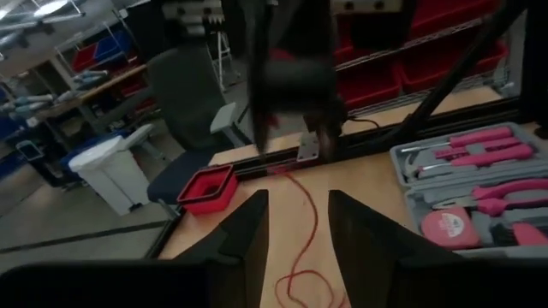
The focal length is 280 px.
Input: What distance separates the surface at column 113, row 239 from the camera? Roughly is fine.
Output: about 219 centimetres
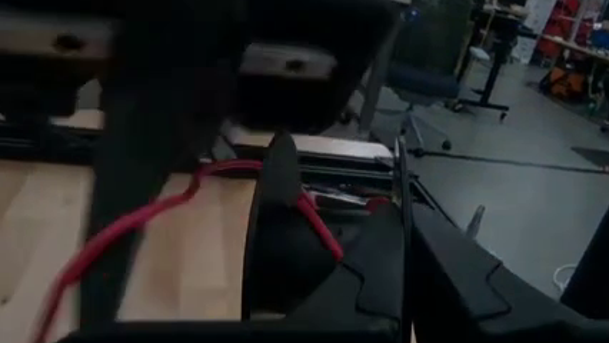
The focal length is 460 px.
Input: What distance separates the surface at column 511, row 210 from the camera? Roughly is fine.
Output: about 259 centimetres
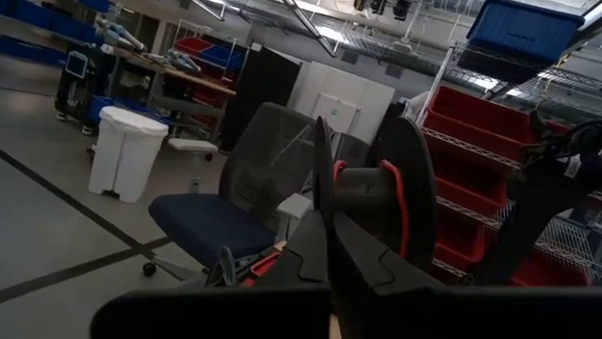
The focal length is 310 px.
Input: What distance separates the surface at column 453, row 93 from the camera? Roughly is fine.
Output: about 180 centimetres
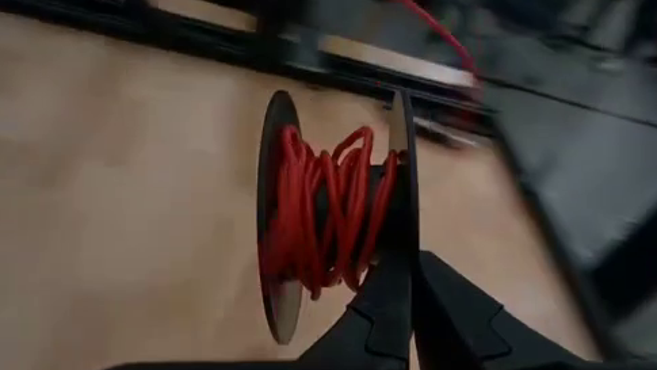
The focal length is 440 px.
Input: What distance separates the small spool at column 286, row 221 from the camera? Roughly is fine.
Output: about 11 centimetres
